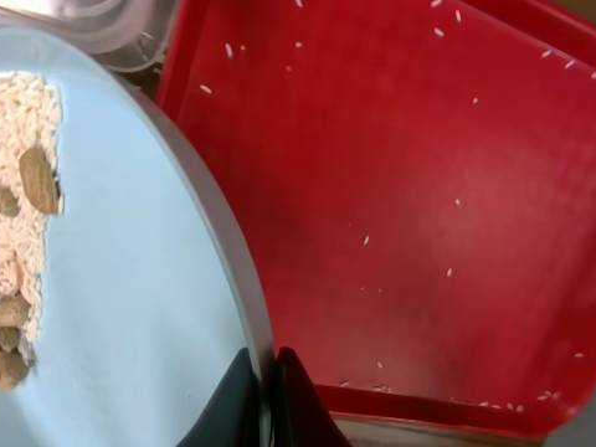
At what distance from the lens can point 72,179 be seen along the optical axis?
0.132 meters

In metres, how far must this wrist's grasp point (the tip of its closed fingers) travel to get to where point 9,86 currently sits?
0.130

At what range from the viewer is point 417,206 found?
0.278m

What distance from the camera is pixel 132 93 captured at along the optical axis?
3.68 inches

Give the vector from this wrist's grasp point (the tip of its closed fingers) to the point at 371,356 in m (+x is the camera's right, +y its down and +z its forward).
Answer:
(0.063, 0.067, 0.214)

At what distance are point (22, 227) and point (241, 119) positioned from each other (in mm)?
126

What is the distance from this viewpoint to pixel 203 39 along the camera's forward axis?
0.691 ft

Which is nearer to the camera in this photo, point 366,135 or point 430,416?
point 366,135

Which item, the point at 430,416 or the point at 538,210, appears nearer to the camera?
the point at 538,210

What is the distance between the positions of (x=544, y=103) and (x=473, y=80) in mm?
59

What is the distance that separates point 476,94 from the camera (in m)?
0.264

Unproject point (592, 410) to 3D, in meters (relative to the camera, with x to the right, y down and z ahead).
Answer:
(0.259, 0.165, 0.370)

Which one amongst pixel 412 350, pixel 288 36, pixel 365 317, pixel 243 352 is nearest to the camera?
pixel 243 352

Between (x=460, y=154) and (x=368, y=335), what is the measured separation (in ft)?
0.468

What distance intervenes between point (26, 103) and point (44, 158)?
1.9cm

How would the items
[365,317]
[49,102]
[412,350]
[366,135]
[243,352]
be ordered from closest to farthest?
[243,352] → [49,102] → [366,135] → [365,317] → [412,350]

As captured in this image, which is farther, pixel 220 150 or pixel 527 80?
pixel 527 80

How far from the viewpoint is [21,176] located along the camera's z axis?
0.455 feet

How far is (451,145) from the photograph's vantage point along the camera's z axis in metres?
0.271

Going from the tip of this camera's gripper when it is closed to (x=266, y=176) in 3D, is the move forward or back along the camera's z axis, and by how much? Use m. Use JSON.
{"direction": "forward", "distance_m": 0.148}

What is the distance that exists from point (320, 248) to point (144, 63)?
0.496ft

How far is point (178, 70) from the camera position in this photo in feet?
0.673

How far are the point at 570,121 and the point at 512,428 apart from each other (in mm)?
263

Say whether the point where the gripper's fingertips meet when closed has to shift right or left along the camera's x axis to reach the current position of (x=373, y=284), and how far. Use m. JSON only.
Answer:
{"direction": "right", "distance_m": 0.060}

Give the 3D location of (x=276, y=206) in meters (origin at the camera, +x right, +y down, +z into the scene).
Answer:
(-0.014, -0.010, 0.250)

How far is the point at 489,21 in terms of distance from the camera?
251 millimetres

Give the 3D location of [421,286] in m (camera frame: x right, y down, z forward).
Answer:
(0.089, 0.046, 0.300)
